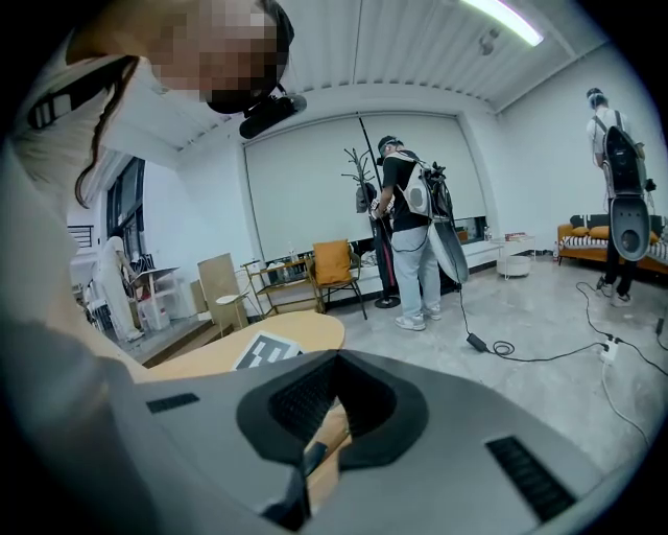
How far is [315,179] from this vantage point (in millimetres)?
1823

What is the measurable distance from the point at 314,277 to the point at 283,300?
60.7 centimetres

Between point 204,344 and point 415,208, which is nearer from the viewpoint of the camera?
point 415,208

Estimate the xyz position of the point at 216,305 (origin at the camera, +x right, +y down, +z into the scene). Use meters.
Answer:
(-1.668, 0.456, 1.825)

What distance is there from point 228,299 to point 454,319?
7.178 ft

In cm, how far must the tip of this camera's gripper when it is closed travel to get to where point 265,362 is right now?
9.9

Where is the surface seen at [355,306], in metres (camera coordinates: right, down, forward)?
(0.202, 0.399, 1.800)

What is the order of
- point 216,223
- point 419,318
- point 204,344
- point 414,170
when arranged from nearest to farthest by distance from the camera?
point 414,170, point 419,318, point 204,344, point 216,223

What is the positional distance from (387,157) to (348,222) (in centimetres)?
101.7

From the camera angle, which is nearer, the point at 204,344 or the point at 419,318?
the point at 419,318

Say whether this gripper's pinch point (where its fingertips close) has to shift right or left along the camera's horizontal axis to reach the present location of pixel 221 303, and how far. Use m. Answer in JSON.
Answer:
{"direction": "left", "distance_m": 1.217}

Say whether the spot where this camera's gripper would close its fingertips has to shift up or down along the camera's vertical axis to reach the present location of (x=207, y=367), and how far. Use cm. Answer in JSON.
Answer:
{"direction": "down", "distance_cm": 25.0}

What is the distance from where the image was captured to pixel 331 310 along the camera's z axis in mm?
1834

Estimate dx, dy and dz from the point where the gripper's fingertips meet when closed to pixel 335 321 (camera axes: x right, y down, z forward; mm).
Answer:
(-2, 130, 468)

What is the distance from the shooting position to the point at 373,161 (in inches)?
70.60

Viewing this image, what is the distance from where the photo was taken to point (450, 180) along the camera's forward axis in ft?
5.904

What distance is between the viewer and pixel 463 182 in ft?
5.894

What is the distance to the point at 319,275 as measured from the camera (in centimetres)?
159.7

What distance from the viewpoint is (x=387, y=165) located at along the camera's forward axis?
3.078 ft

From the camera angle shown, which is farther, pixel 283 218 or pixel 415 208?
pixel 283 218

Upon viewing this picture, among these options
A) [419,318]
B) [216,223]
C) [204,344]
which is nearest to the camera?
[419,318]

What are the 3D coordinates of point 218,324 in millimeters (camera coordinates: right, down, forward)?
(-1613, 703, 1772)

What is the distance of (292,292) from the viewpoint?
1.899 m

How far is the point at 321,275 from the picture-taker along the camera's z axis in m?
1.592

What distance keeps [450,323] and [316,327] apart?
3.507 feet

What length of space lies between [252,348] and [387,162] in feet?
4.045

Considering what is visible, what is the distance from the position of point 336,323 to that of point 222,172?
7.925 ft
